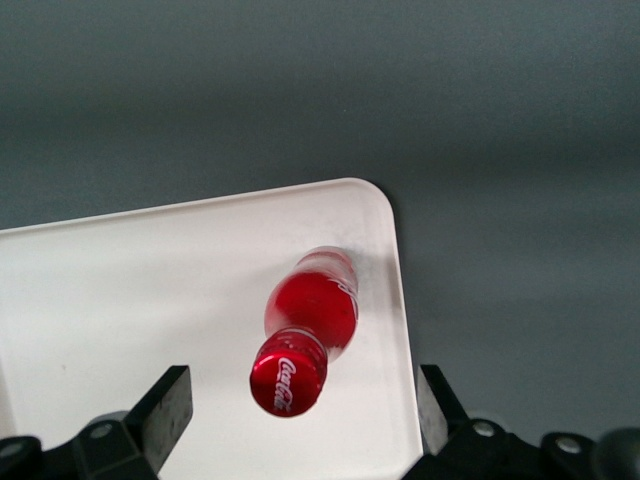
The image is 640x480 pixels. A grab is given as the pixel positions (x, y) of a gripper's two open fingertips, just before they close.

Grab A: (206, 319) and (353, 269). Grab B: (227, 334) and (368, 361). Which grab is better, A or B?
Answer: B

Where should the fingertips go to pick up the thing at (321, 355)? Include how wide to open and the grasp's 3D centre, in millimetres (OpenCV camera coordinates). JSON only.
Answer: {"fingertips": [[246, 318], [356, 353]], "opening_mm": 50, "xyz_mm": [-10, 42, 167]}

